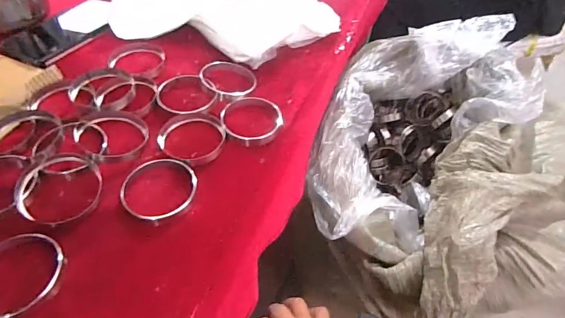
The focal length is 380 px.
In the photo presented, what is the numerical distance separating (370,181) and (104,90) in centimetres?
37.2

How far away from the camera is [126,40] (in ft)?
1.79

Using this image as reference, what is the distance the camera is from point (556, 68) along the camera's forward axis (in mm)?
1982

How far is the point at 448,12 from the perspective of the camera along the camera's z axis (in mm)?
1030

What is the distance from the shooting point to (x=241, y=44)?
51.5 centimetres

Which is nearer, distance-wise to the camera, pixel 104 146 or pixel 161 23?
pixel 104 146

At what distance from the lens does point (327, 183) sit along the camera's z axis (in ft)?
1.78

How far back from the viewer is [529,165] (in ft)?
1.99

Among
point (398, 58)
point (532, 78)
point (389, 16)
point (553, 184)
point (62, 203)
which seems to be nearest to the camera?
point (62, 203)

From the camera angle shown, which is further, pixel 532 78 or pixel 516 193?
pixel 532 78

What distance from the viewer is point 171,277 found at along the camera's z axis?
1.284 feet

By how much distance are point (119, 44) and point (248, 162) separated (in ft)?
0.92

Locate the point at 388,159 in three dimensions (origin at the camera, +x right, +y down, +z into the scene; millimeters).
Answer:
(213, 0, 751)

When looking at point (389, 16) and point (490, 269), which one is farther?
point (389, 16)

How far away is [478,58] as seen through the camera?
1.967 feet

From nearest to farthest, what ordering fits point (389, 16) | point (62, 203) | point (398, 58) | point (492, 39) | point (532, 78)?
1. point (62, 203)
2. point (532, 78)
3. point (492, 39)
4. point (398, 58)
5. point (389, 16)

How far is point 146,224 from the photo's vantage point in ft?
1.25

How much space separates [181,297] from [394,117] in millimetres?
508

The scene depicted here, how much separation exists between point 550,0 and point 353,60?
0.76 meters

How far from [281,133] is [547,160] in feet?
1.52

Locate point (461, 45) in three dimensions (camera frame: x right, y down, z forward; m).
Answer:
(0.303, -0.192, 0.617)

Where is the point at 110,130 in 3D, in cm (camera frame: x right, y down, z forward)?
(-19.2, -3.3, 43.2)

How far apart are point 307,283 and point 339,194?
0.46 meters
